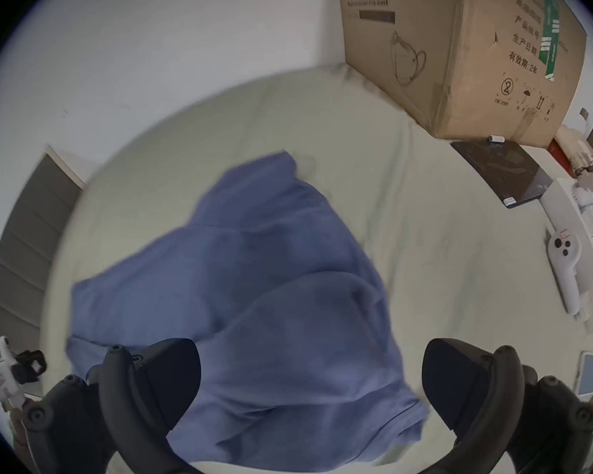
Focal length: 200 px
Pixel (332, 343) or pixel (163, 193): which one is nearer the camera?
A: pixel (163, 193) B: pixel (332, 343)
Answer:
B: pixel (332, 343)
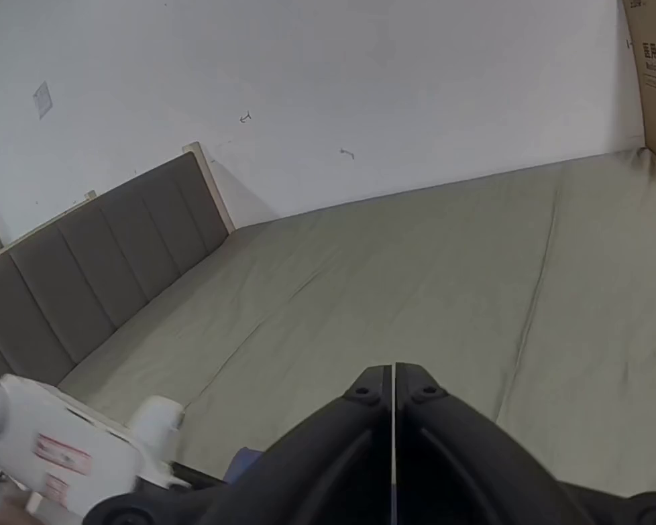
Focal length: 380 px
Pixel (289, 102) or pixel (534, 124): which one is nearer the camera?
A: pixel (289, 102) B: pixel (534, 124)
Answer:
B: pixel (534, 124)
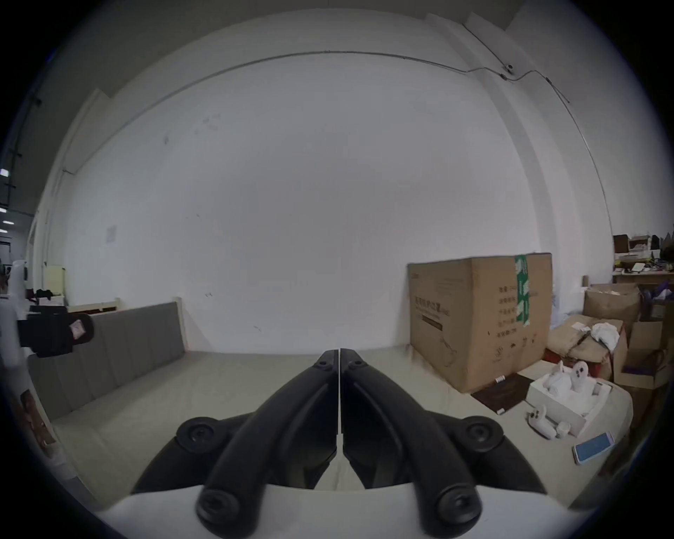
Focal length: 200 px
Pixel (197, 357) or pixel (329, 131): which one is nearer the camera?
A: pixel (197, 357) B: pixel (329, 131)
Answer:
A: pixel (197, 357)
